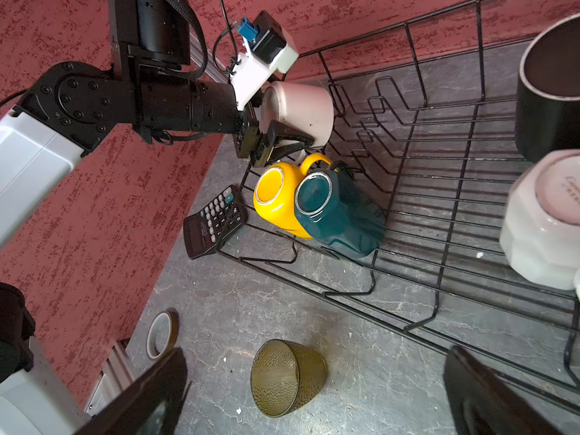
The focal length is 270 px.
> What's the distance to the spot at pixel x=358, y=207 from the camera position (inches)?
approximately 11.3 inches
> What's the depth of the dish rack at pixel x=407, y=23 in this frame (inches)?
approximately 12.4 inches
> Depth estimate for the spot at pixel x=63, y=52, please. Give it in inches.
approximately 22.3 inches
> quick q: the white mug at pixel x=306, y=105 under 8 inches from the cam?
no
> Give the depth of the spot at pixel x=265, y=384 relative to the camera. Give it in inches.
approximately 12.4 inches
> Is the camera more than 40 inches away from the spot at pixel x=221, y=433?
no
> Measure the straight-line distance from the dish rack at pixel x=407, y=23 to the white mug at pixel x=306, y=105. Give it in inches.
approximately 6.1 inches
